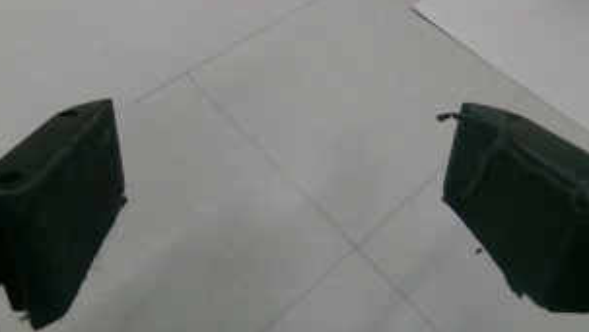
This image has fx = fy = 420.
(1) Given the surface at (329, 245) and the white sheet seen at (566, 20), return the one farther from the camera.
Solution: white sheet seen at (566, 20)
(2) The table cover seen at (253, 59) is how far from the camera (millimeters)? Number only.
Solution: 169
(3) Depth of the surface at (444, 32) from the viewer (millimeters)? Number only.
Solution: 189
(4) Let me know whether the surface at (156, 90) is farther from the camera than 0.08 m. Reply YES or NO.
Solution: YES
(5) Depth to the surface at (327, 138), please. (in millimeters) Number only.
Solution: 153
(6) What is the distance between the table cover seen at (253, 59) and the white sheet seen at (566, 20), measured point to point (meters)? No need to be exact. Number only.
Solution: 0.14
